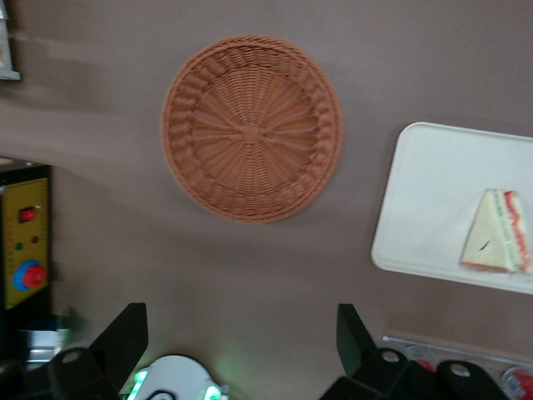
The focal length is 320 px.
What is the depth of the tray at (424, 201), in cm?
56.6
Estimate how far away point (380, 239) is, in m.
0.586
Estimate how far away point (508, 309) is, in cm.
59.6
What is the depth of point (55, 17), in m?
0.554
